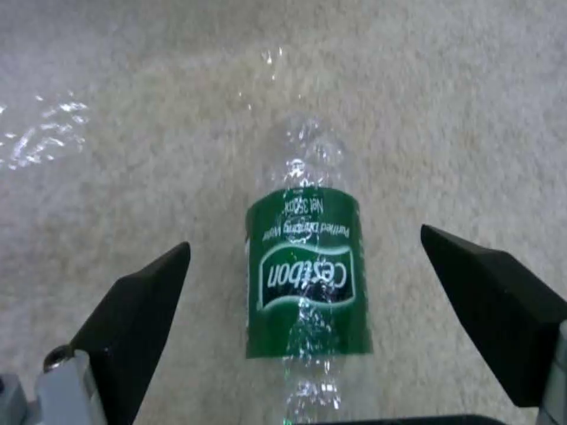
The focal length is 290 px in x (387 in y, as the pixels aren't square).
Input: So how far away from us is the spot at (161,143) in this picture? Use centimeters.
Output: 19.2 centimetres
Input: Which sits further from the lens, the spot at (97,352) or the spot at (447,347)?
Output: the spot at (447,347)
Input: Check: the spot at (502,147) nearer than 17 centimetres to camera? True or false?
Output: false
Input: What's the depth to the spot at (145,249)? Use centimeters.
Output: 16.8 centimetres
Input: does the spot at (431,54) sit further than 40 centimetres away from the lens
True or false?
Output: false
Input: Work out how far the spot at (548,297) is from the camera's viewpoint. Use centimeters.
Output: 7.9 centimetres
